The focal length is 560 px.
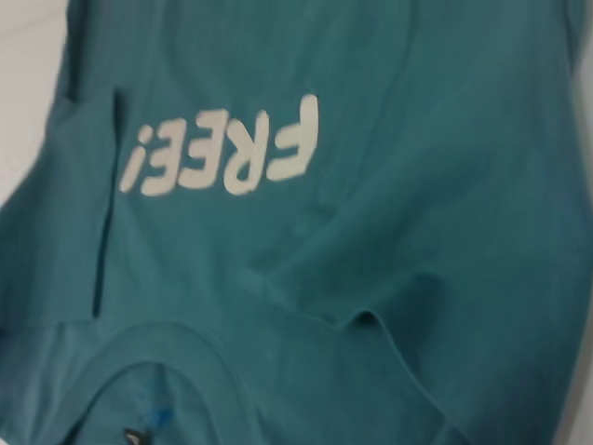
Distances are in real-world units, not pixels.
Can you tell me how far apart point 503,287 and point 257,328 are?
0.415 feet

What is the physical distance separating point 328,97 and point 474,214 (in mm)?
117

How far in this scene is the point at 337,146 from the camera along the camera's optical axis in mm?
296

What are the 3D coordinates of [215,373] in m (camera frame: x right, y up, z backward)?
(-0.043, -0.080, -0.299)

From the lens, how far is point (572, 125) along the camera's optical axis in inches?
8.64

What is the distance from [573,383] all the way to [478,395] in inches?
1.31

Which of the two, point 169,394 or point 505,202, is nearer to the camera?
point 505,202

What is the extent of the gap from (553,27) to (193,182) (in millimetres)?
222

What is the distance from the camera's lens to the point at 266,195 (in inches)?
12.52

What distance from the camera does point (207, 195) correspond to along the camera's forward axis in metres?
0.350

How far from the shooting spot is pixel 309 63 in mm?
329

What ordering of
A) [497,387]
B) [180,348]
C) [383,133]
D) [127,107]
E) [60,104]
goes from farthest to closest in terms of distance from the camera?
[60,104] → [127,107] → [180,348] → [383,133] → [497,387]

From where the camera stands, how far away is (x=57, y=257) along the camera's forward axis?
1.423 ft

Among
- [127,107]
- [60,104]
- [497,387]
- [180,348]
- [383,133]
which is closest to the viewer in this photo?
[497,387]

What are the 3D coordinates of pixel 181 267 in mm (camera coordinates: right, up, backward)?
(-70, -27, -343)

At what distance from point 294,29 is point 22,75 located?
0.377m

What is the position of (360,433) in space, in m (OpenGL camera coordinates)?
(0.027, -0.089, -0.239)

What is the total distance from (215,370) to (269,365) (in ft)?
0.122

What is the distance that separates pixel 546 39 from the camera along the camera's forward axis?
234 millimetres

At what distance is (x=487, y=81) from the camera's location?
246 millimetres

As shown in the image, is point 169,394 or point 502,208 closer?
point 502,208

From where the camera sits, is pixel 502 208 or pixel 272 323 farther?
pixel 272 323

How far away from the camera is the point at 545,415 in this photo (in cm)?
20.2
